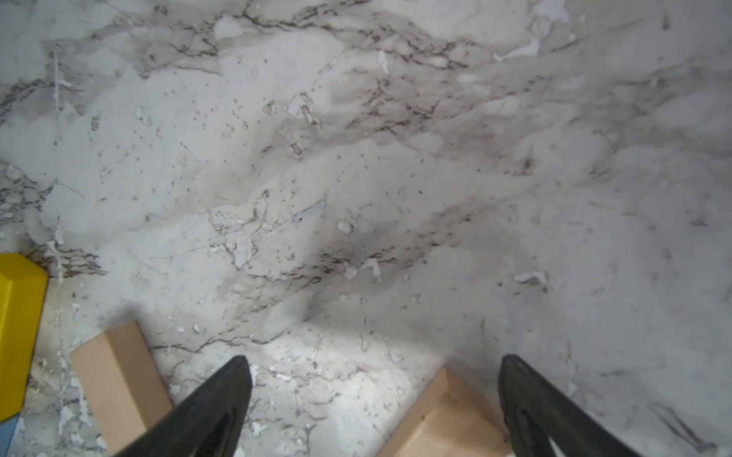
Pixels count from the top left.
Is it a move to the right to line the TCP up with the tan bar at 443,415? Yes
